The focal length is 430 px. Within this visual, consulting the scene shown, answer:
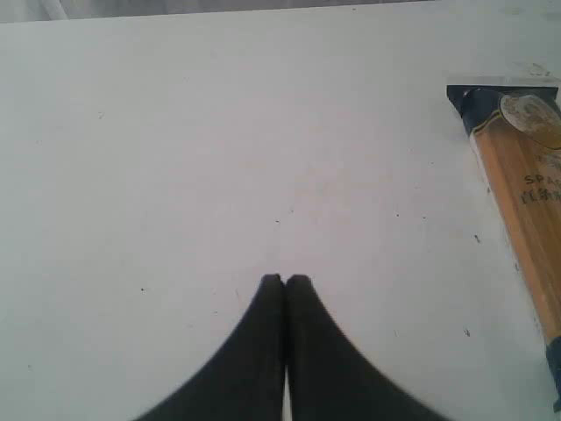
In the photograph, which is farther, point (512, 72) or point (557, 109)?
point (512, 72)

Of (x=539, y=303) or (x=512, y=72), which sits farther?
(x=512, y=72)

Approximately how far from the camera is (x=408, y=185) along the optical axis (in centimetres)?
36.1

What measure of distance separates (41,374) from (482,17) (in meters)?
0.619

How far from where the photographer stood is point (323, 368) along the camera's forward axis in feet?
0.239

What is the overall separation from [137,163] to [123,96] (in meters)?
0.136

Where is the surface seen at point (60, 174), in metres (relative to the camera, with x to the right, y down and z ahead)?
(-0.204, -0.016, 0.407)

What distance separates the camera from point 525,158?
0.319 m

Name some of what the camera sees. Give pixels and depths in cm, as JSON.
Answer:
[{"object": "spaghetti packet", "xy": [527, 193], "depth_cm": 29.9}]

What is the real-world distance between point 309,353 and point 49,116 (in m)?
0.496

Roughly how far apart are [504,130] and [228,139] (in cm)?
24.2

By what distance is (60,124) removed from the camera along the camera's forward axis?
0.471 m

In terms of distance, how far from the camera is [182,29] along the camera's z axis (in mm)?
633

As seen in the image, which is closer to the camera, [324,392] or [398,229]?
[324,392]

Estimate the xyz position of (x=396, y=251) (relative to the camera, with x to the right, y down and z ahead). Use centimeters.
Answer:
(8.6, 4.4, 31.4)

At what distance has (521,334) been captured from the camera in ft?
0.871

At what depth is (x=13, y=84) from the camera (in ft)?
1.794

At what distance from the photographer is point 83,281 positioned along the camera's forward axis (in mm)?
315
